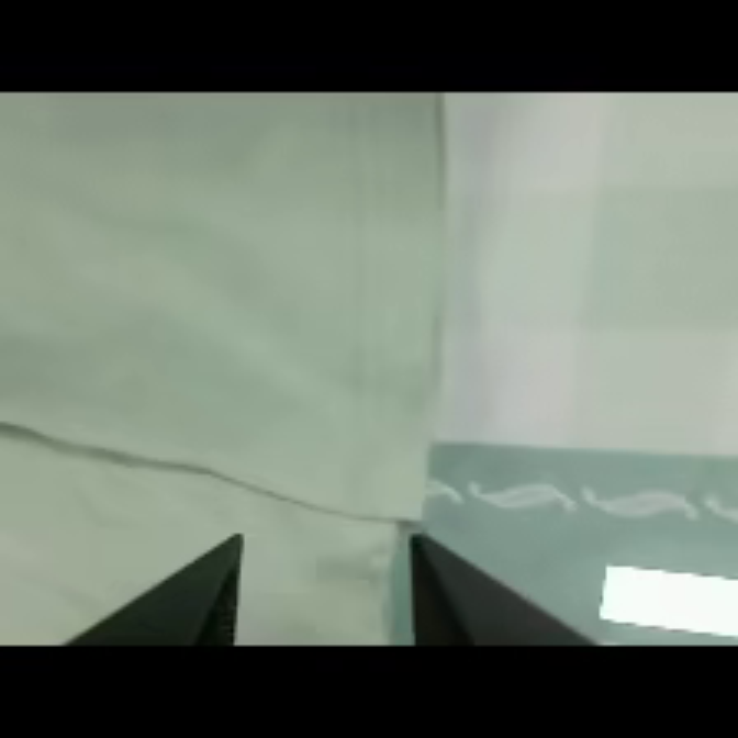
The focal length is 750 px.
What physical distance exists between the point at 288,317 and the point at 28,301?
0.311ft

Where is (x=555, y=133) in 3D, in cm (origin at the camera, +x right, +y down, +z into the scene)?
(6.1, -7.3, 19.8)

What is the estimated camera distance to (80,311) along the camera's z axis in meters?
0.260

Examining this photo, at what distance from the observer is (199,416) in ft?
0.873

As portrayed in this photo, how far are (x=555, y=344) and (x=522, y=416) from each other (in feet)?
0.084

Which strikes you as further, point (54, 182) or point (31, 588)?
point (31, 588)

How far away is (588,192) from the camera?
202 millimetres

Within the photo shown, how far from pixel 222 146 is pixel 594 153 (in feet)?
0.341

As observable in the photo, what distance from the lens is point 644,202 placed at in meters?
0.199

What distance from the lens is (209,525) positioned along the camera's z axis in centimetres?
28.6

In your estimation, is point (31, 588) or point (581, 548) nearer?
point (581, 548)

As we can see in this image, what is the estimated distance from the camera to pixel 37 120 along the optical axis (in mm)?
234

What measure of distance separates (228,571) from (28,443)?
15.4 cm

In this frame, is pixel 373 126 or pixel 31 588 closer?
pixel 373 126

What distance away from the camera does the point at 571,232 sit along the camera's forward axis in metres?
0.207

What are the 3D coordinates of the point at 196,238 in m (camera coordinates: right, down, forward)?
(-0.039, -0.054, 0.237)

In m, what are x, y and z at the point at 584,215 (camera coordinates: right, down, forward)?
(0.071, -0.053, 0.204)

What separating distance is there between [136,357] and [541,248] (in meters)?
0.138

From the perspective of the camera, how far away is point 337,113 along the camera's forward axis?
0.210m

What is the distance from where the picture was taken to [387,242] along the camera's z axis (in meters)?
0.222
